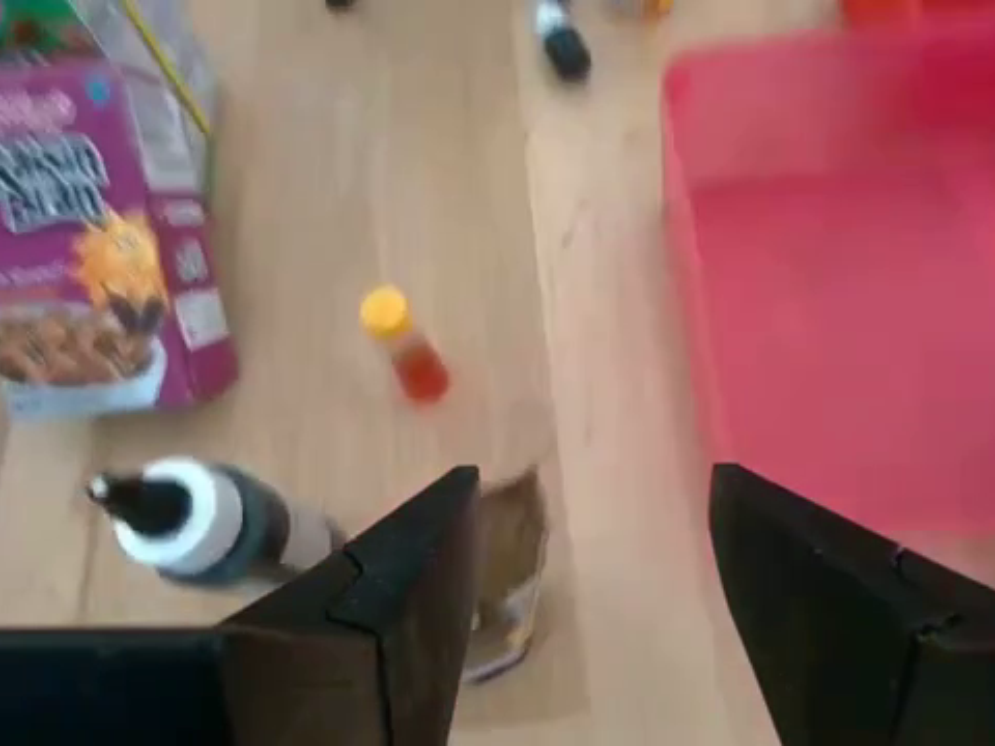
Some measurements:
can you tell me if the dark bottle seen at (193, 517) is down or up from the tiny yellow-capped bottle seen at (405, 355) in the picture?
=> Down.
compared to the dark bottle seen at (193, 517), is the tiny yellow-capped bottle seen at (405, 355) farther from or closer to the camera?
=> Farther.
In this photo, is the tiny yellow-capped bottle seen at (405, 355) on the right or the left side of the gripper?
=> Left.
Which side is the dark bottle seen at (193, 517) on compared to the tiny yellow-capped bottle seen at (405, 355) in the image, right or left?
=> Left.
